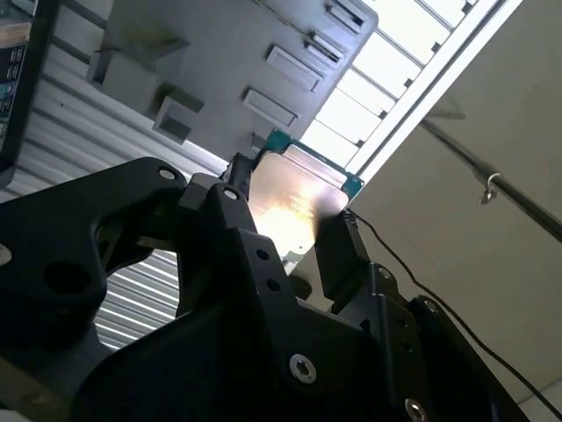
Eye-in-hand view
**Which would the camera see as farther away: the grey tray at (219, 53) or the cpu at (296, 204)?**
grey tray

